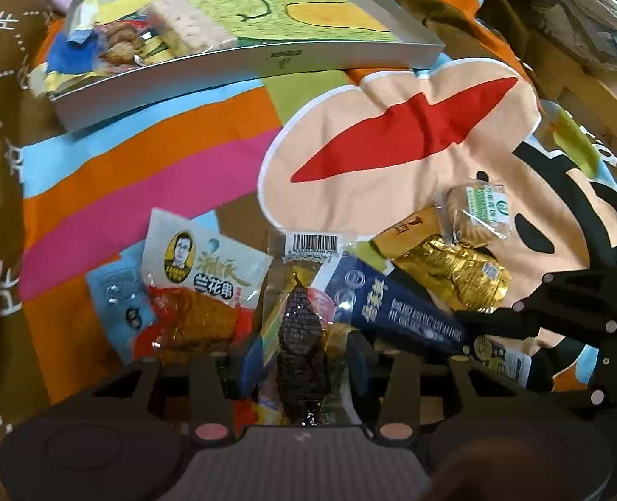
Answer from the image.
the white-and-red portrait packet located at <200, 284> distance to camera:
15.5 centimetres
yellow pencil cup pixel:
not visible
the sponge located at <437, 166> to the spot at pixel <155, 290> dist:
not in frame
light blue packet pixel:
<115, 296>
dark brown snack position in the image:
<301, 338>
